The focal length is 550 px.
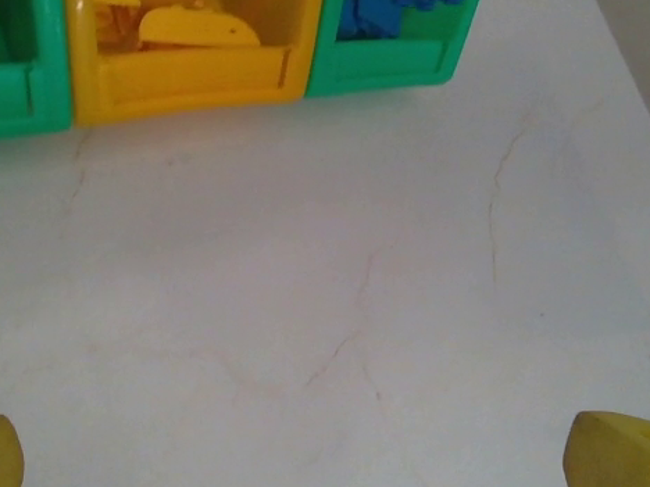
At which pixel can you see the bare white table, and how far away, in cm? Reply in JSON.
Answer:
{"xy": [282, 296], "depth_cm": 28.4}

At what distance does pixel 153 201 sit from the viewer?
0.26 meters

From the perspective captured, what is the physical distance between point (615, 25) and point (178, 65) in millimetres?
541

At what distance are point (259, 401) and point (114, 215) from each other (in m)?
0.11

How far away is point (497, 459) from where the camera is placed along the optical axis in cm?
33.5

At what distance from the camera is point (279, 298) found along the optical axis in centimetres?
28.3

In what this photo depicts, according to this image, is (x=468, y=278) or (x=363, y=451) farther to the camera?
(x=468, y=278)

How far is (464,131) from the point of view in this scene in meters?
0.40

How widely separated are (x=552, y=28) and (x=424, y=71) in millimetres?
241

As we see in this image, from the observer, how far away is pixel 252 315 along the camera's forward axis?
27.2 cm

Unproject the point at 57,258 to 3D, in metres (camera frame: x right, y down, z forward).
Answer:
(-0.116, 0.007, 0.228)

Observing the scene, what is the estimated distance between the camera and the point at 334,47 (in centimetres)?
28.4

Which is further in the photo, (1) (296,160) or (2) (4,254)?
(1) (296,160)

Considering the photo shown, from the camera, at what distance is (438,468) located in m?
0.31

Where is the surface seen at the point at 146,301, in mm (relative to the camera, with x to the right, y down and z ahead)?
(-82, 27, 245)

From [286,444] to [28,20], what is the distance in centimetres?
21.4

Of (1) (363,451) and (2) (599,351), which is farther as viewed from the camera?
(2) (599,351)

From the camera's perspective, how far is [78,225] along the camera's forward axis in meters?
0.24
